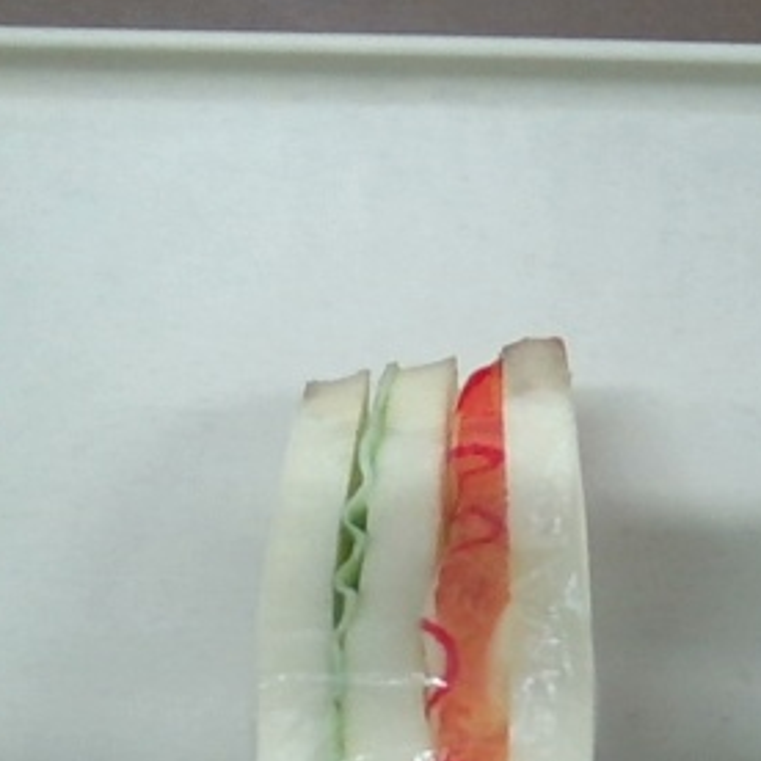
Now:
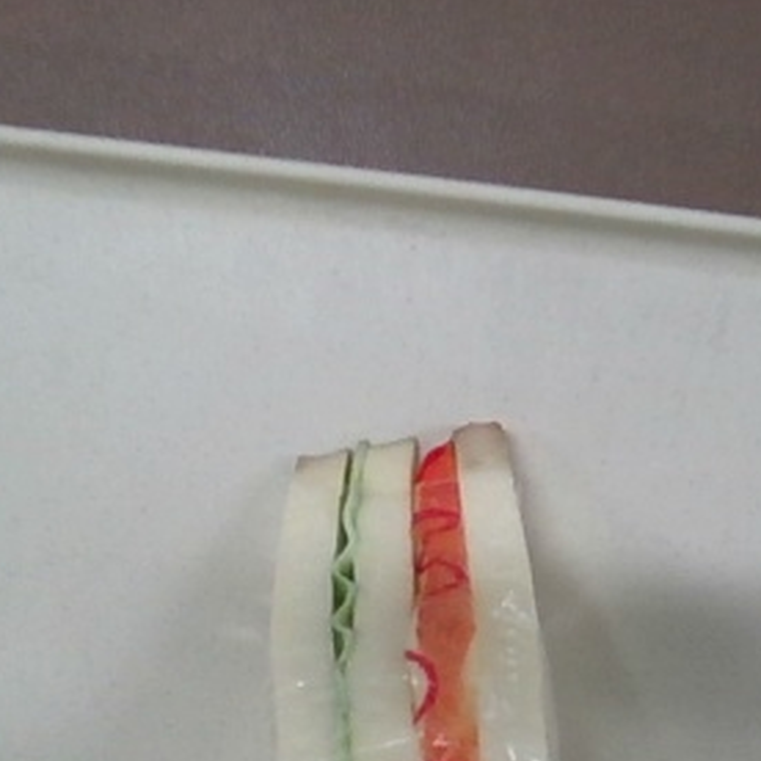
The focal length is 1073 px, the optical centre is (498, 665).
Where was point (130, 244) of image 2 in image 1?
[170, 144]
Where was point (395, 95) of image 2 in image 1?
out of view
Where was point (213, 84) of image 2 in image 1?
out of view
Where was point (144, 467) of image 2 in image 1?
[205, 380]
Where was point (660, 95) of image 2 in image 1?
out of view
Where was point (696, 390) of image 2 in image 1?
out of view
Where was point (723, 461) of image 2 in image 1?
out of view
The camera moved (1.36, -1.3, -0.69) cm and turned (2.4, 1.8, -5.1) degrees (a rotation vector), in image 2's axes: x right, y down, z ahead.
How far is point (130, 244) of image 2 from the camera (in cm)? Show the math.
Same point in image 1: (170, 144)
Lens distortion: small
Corrected for the turn = (170, 144) rotated by (-2.4, -1.8, 5.1) degrees = (185, 166)
Parallax in y = 166 - 244 = -78 px
Pixels from centre = 166 - 665 = -499 px
Depth = (focal length × move down - pixels from centre × move ahead) / parallax = (1073 × (-1.3) - (-499) × (-0.69)) / (-78) = (-1394.9 - 344.31) / (-78) = -1739.21 / (-78) = 22.3 cm
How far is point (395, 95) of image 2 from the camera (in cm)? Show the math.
Same point in image 1: out of view, so can't triangulate
Depth ≈ 21.9 cm
